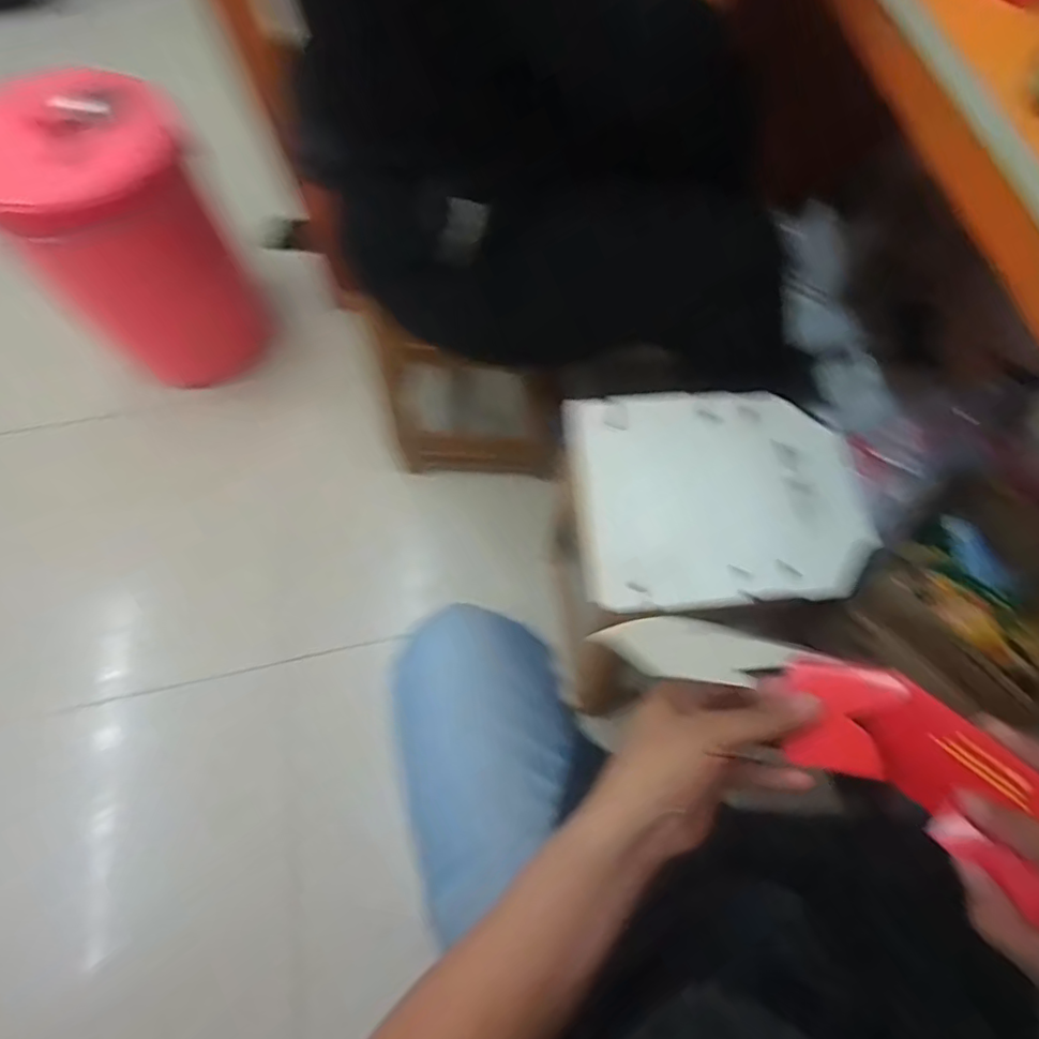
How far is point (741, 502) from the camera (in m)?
0.830
